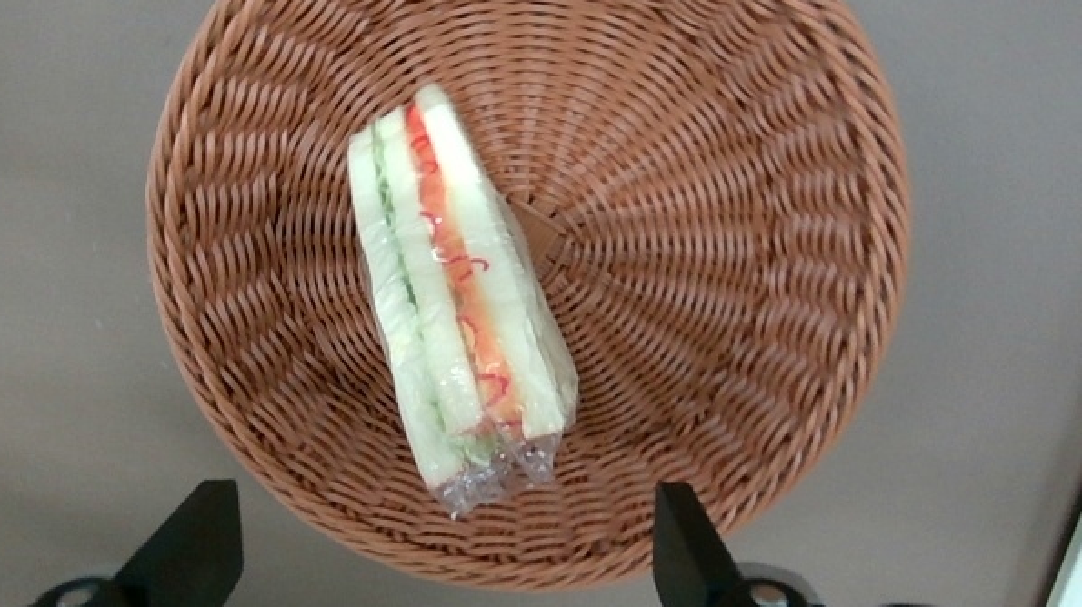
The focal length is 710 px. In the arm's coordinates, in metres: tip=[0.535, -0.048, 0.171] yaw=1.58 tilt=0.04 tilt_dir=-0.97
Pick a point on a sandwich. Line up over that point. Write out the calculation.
Sandwich: at (455, 313)
Spot straight below the gripper: (468, 414)
Gap right in the image ≈ -0.005 m
Gap up in the image ≈ 0.025 m
Image right, in the arm's axes = (cos(yaw), sin(yaw)) = (cos(1.58), sin(1.58)) = (-0.009, 1.000)
Image up, in the arm's axes = (-sin(yaw), cos(yaw)) = (-1.000, -0.009)
Move = gap right * image right + gap up * image up = -0.005 * (-0.009, 1.000) + 0.025 * (-1.000, -0.009) = (-0.025, -0.005) m
Goal = tip + move = (0.535, -0.048) + (-0.025, -0.005) = (0.510, -0.053) m
Length of the move = sqrt((-0.025)^2 + (-0.005)^2) = 0.025 m
Lined up to begin with (within 0.02 m)? 0.025 >= 0.02, so no
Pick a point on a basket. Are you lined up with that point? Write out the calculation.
Basket: at (737, 186)
Spot straight below the gripper: (468, 414)
Gap right in the image ≈ 0.108 m
Gap up in the image ≈ 0.059 m
Image right, in the arm's axes = (cos(yaw), sin(yaw)) = (cos(1.58), sin(1.58)) = (-0.009, 1.000)
Image up, in the arm's axes = (-sin(yaw), cos(yaw)) = (-1.000, -0.009)
Move = gap right * image right + gap up * image up = 0.108 * (-0.009, 1.000) + 0.059 * (-1.000, -0.009) = (-0.060, 0.107) m
Goal = tip + move = (0.535, -0.048) + (-0.060, 0.107) = (0.475, 0.059) m
Length of the move = sqrt((-0.060)^2 + 0.107^2) = 0.123 m
Lined up (within 0.02 m)? 0.123 >= 0.02, so no
